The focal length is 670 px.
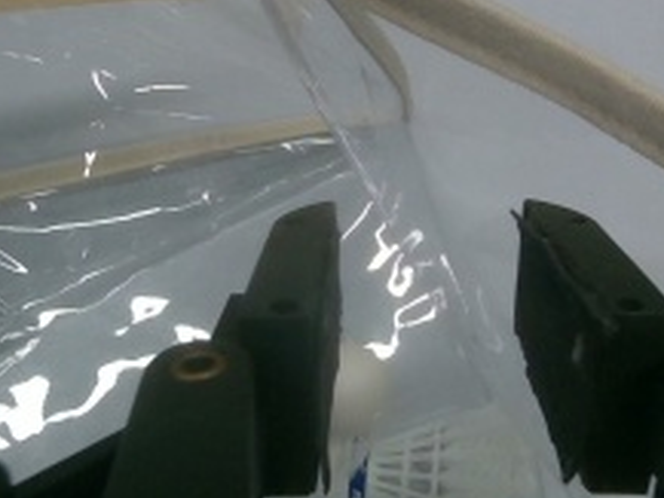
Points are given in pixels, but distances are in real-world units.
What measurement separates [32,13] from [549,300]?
288 mm

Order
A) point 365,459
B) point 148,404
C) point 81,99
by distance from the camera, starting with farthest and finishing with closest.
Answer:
point 81,99 > point 365,459 > point 148,404

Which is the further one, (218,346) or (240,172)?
(240,172)

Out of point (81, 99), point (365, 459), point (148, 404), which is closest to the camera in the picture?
point (148, 404)

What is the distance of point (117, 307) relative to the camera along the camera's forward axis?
0.883 feet

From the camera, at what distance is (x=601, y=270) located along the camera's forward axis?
8.3 centimetres

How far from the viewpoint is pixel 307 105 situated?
0.304m

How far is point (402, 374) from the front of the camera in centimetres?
27.8

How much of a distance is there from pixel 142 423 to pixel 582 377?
0.049m

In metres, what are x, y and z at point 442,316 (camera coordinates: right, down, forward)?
(0.048, 0.029, 0.289)

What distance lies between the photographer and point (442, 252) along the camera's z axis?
11.72 inches

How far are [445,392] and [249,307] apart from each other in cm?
21.4

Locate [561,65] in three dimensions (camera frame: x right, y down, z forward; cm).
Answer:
(3.7, -3.0, 10.4)

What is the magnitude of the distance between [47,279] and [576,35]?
28.5 centimetres

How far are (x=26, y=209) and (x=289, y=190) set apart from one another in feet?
0.350

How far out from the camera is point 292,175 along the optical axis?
0.967ft

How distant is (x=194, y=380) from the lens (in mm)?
70

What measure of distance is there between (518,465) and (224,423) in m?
0.240

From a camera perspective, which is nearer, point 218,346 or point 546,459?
point 218,346

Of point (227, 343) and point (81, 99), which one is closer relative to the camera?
point (227, 343)

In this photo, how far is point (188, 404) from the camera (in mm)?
66

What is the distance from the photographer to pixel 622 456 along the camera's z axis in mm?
77

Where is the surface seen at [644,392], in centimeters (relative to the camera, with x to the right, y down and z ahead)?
(3.5, 1.6, 7.4)
